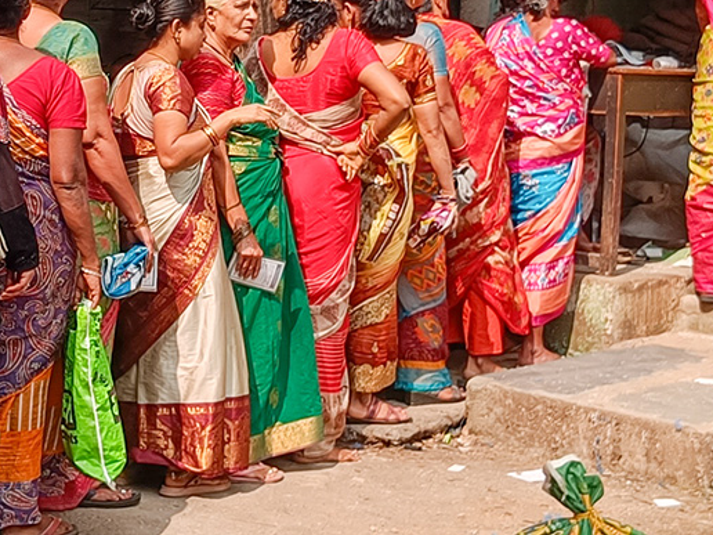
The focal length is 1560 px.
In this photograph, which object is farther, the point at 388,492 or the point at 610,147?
the point at 610,147

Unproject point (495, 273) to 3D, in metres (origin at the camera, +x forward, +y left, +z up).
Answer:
(7.08, -0.62, -0.02)

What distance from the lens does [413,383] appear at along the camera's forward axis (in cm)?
694

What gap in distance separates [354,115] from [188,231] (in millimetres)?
1026

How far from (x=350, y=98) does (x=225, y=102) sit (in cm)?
64

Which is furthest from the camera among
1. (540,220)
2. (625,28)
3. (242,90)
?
(625,28)

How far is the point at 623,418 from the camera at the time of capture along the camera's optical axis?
5951mm

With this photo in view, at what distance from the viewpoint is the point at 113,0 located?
10644 mm

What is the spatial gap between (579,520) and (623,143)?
403cm

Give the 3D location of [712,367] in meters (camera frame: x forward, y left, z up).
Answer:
(6.64, -1.46, -0.40)

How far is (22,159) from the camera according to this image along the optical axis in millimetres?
4778

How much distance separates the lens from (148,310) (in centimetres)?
553

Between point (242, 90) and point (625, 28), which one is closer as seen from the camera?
point (242, 90)

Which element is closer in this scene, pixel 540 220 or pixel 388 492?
pixel 388 492

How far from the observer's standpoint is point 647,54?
29.8ft

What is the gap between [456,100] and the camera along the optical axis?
694 centimetres

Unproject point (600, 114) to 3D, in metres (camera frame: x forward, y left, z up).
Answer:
(7.32, -1.12, 0.71)

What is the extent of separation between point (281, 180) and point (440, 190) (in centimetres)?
102

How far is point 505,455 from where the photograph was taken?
629 centimetres

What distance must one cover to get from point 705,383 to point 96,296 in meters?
2.60

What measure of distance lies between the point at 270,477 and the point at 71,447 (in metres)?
1.00

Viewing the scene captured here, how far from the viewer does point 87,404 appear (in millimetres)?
5024

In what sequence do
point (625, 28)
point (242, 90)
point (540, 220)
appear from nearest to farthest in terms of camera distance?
point (242, 90) < point (540, 220) < point (625, 28)
